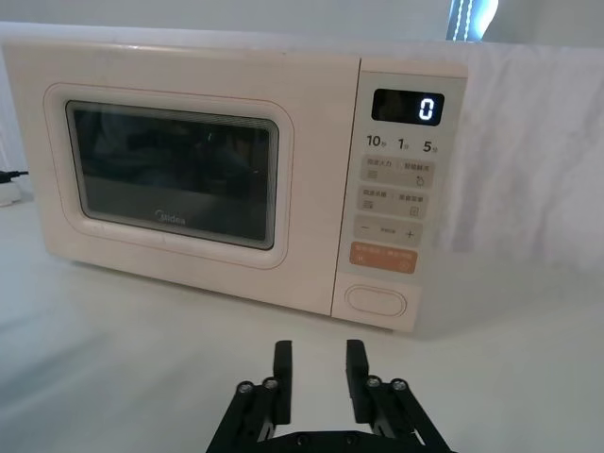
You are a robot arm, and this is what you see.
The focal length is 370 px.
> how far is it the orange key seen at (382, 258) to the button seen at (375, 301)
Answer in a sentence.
It's about 4.6 centimeters.
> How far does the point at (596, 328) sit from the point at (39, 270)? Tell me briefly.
~63.3 centimeters
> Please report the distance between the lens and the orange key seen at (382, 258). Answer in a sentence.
The orange key seen at (382, 258) sits about 33.1 centimeters away.
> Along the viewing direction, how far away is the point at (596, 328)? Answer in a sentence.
It's about 40.3 centimeters away.
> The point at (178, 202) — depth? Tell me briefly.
Depth: 37.5 centimeters.
